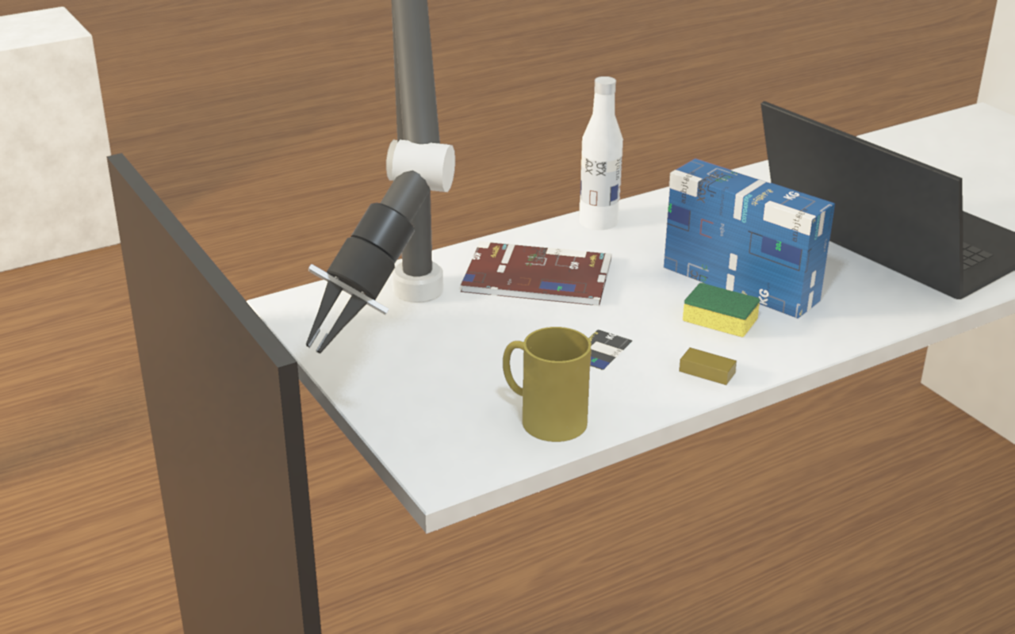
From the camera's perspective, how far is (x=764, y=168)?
2.245m

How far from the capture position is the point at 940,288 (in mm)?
1889

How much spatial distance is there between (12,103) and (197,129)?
944 mm

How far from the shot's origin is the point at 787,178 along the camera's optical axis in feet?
6.596

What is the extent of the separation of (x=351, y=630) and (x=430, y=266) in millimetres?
700

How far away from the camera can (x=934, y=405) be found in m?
2.771

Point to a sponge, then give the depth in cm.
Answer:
(721, 309), 178.2 cm

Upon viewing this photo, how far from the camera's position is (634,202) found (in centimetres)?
213.2

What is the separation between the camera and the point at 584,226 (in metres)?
2.057

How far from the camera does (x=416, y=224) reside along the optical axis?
180.8 centimetres

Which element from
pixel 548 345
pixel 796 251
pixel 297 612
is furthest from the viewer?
pixel 796 251

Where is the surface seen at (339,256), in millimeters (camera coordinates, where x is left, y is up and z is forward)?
(187, 68, 1489)

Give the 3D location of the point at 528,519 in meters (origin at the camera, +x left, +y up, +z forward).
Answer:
(-0.039, -0.371, 2.450)

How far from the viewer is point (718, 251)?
1.869m

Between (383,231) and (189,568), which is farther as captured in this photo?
(189,568)

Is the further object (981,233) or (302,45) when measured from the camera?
(302,45)

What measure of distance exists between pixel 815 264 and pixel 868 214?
0.532 feet

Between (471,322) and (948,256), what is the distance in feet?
2.167
